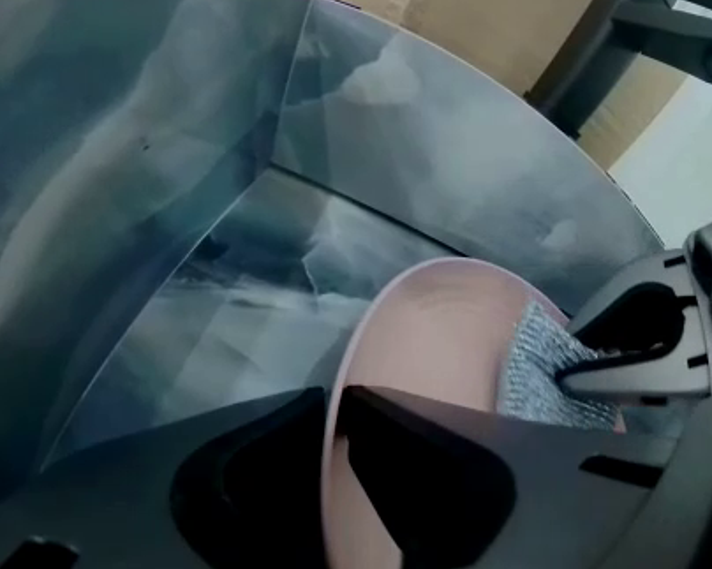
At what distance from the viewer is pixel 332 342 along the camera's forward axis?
13.5 centimetres

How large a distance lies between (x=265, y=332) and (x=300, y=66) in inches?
6.36

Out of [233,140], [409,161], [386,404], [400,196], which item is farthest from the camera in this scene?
[400,196]

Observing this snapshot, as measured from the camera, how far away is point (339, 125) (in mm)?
163

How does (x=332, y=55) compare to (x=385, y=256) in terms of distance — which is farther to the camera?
(x=385, y=256)

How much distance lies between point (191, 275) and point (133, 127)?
82 mm

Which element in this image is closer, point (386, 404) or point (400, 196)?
point (386, 404)

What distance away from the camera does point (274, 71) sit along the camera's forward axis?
117 mm

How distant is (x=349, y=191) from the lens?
202 mm

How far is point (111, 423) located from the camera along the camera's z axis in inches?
2.82

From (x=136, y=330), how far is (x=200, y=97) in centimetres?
10.0

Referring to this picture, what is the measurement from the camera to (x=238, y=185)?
0.502 feet

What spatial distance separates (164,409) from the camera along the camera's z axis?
85mm

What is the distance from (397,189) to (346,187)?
0.040 metres

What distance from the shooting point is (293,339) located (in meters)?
0.127

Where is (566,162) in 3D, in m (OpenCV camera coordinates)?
(0.149, -0.081, 0.151)

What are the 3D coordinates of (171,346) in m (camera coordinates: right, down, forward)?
(-0.079, 0.028, 0.098)

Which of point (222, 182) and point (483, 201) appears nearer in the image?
point (222, 182)

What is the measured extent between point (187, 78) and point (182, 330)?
10.1 centimetres

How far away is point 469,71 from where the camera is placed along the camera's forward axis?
0.124m

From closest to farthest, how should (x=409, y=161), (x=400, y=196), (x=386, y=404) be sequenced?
(x=386, y=404)
(x=409, y=161)
(x=400, y=196)

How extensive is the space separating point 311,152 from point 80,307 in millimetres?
172

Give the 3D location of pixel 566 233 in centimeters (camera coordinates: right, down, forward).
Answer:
(17.7, -3.9, 19.3)
